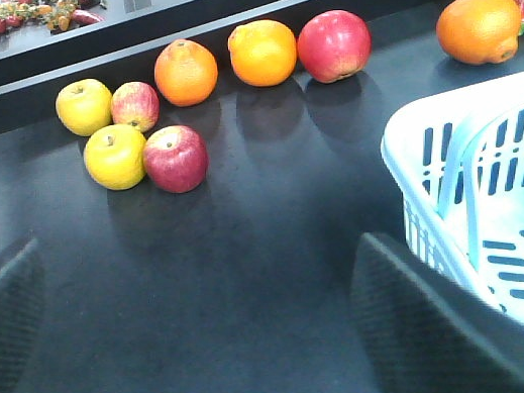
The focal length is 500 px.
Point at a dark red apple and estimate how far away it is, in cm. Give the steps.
Location: (334, 41)
Edge pixels: (299, 57), (369, 33)
Size in the image = sqrt((369 - 299)^2 + (57 - 33)^2) = 74 px
Physical size ≈ 9.4 cm
Distance = focal length * physical size / size in the image = 500 * 9.4 / 74 = 63.5 cm
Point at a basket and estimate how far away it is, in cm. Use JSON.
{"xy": [457, 148], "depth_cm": 41.3}
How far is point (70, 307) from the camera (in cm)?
52.9
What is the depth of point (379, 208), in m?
0.53
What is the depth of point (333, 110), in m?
0.66
